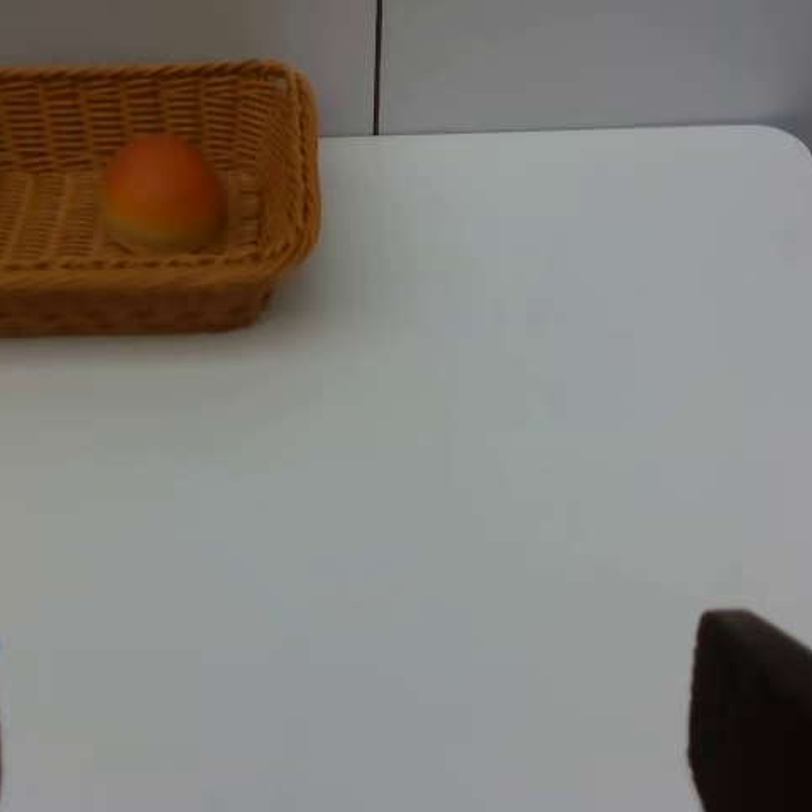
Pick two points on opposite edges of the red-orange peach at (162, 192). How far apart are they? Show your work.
Physical span ~ 6.7 cm
Edge pixels: (100, 192), (224, 192)
Span in pixels = 224 - 100 = 124 px
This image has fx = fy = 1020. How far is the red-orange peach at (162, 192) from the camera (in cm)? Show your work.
Depth = focal length * physical span / span in pixels = 1020 * 6.7 / 124 = 55.1 cm
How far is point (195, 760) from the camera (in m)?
0.380
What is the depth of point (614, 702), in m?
0.390
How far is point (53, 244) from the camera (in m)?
0.583
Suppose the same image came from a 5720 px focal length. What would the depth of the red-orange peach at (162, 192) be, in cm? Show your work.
Depth = focal length * physical span / span in pixels = 5720 * 6.7 / 124 = 309.1 cm
